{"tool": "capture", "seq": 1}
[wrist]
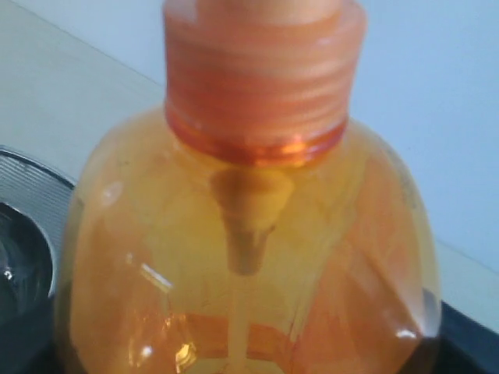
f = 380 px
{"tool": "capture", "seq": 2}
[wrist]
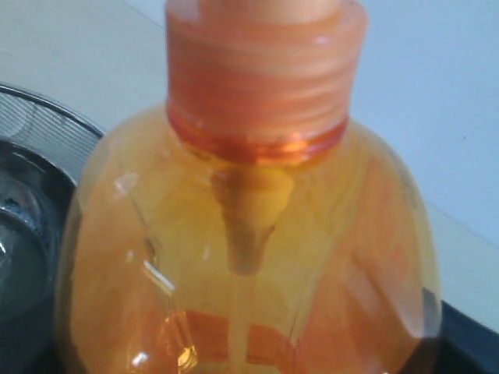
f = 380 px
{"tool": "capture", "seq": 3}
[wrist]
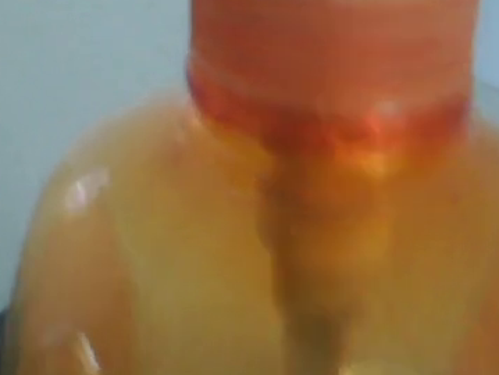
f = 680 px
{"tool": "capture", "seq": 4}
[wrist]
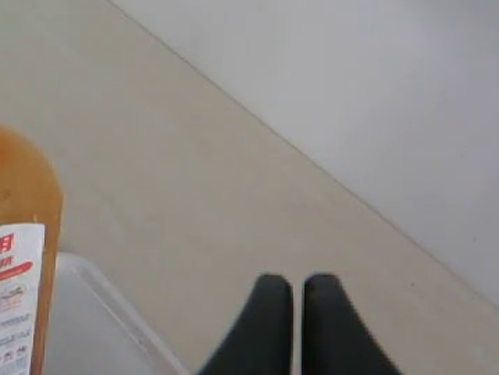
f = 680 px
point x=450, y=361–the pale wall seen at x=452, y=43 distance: 10.7 inches
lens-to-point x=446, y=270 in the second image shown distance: 16.7 inches
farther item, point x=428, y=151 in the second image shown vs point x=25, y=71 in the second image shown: point x=428, y=151 in the second image shown
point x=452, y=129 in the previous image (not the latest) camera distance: 20.1 inches
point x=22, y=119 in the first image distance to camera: 17.5 inches
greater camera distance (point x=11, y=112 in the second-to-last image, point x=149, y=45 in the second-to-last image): point x=149, y=45 in the second-to-last image
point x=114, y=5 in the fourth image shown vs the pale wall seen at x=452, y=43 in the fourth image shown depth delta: 16.1 inches
